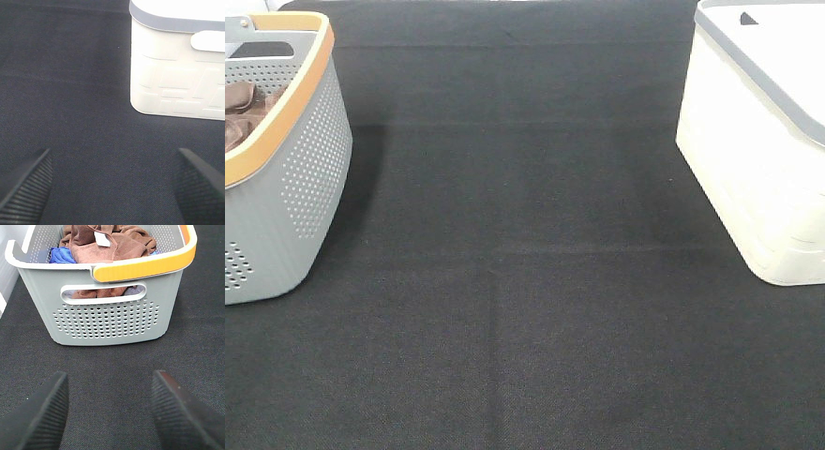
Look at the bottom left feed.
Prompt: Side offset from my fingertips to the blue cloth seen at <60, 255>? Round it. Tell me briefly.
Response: Looks like 4 inches to the left.

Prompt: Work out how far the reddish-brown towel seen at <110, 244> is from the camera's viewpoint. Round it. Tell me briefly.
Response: About 18 inches.

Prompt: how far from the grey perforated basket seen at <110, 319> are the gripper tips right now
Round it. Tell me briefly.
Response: Around 10 inches, I'd say.

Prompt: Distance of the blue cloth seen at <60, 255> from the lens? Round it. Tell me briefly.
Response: Around 20 inches.

